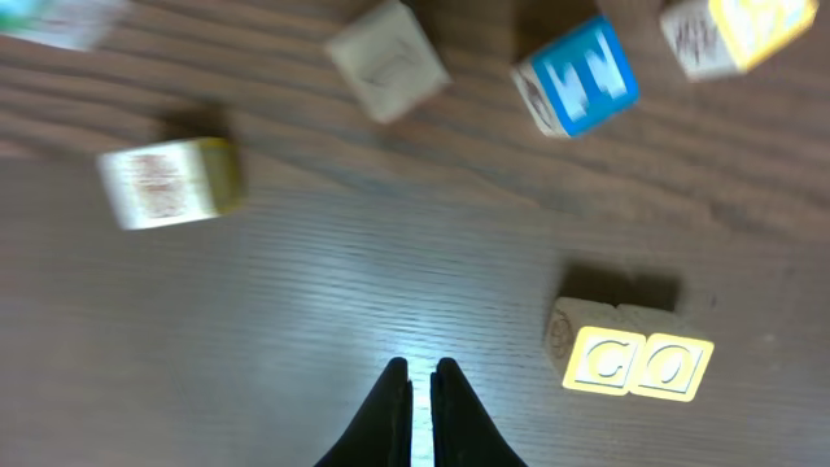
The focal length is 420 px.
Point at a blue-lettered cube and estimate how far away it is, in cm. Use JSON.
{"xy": [575, 79], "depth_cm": 14.9}
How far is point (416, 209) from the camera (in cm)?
19.0
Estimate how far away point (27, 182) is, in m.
0.183
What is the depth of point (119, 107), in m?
0.176
